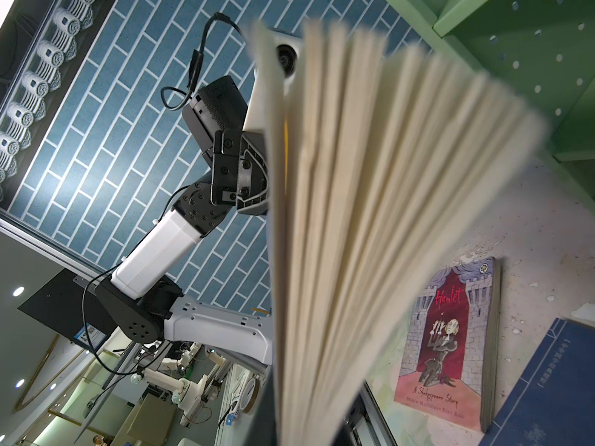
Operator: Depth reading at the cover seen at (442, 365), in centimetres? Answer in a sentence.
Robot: I'd say 33.0 cm.
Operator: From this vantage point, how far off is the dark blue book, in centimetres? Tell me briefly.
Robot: About 21.4 cm.
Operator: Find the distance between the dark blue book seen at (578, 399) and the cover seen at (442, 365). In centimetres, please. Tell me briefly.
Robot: Estimated: 12.9 cm.
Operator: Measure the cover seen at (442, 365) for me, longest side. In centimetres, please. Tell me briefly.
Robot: Maybe 19.1 cm.
